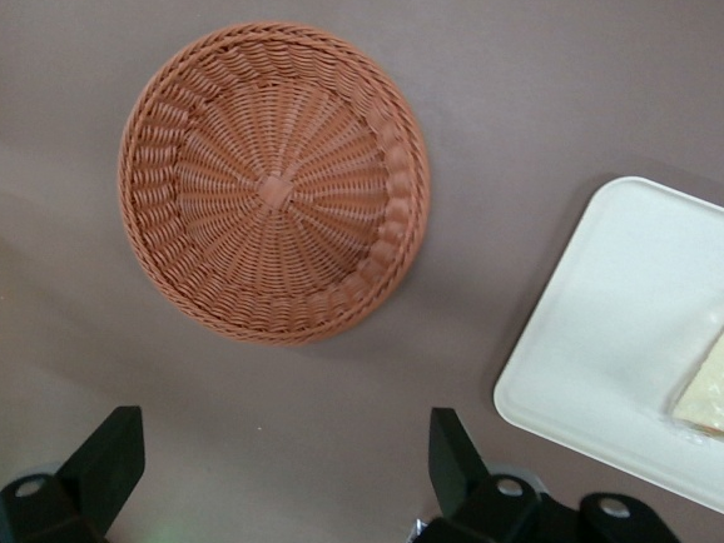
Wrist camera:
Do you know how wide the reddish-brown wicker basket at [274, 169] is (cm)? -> 28.7
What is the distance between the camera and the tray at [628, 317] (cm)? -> 45.5
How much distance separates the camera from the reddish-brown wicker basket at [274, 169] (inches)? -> 18.8
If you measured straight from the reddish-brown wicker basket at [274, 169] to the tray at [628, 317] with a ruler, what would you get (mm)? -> 365
